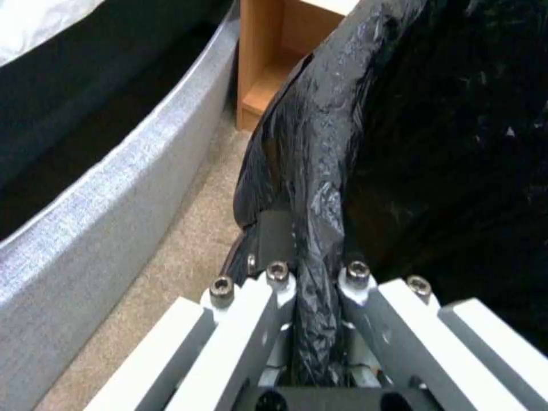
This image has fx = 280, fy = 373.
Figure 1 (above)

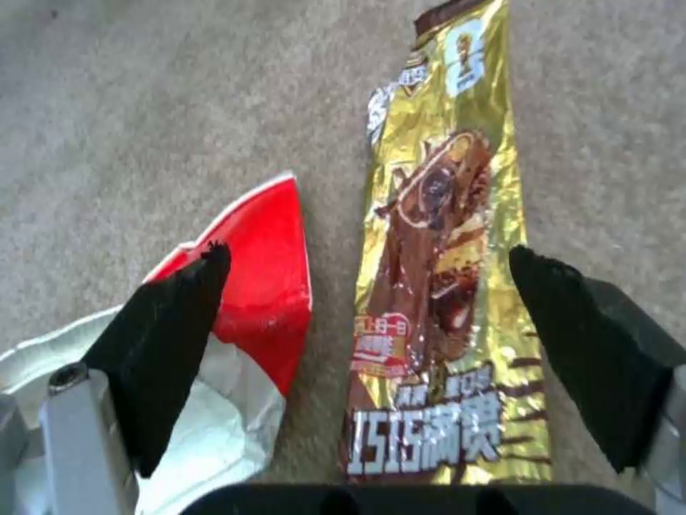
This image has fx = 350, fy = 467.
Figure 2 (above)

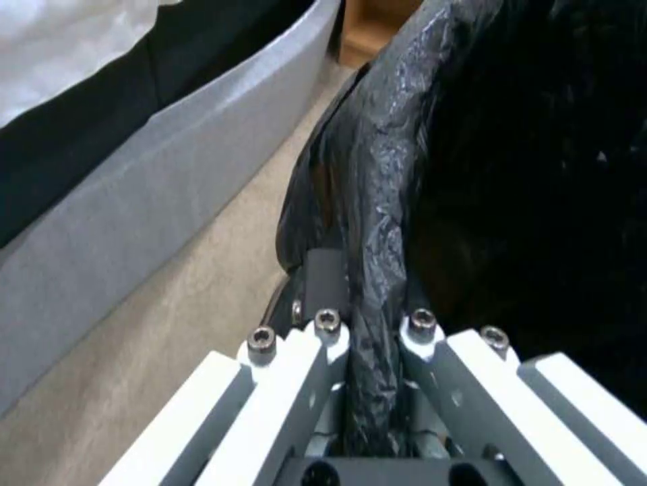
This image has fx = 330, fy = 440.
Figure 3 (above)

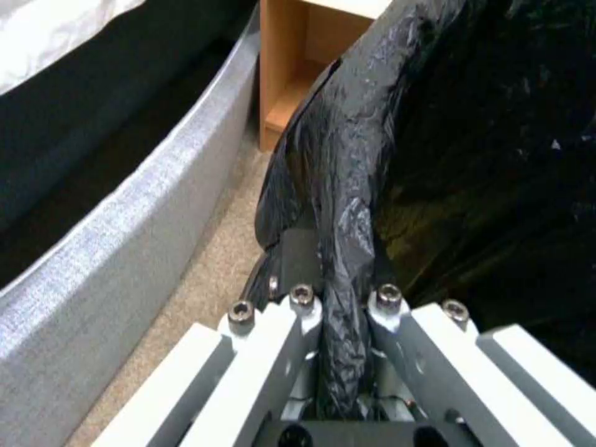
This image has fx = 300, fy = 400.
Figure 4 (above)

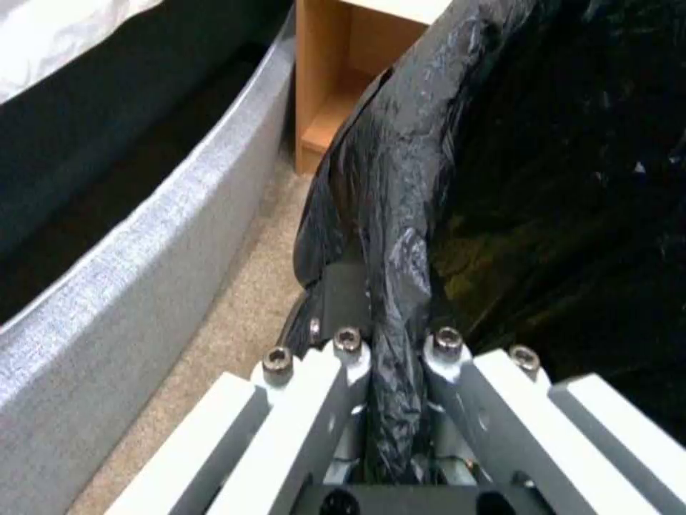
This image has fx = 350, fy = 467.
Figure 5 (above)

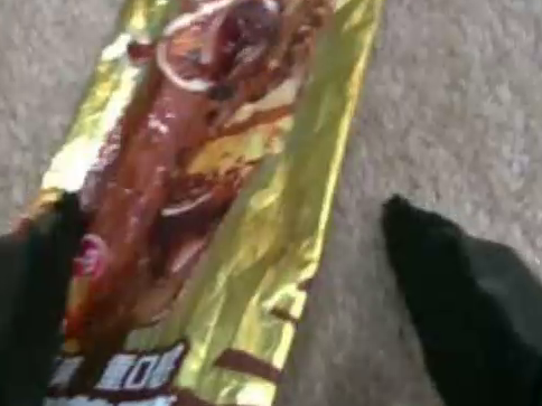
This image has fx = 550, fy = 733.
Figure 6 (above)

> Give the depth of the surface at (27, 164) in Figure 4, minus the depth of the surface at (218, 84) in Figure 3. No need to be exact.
-0.26 m
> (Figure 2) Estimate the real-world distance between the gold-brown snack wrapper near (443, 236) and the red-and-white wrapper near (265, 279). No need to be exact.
0.08 m
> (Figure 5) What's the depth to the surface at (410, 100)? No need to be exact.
0.12 m
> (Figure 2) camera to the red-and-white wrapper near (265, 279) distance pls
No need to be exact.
0.15 m
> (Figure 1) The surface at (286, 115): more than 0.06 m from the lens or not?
Yep
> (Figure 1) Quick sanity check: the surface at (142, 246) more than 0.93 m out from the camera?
Nope
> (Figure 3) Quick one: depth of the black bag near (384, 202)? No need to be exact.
0.10 m
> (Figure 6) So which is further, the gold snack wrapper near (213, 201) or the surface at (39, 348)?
The gold snack wrapper near (213, 201)
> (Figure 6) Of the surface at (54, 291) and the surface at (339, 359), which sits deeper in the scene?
The surface at (339, 359)
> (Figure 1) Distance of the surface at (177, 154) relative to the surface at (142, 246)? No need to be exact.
0.13 m
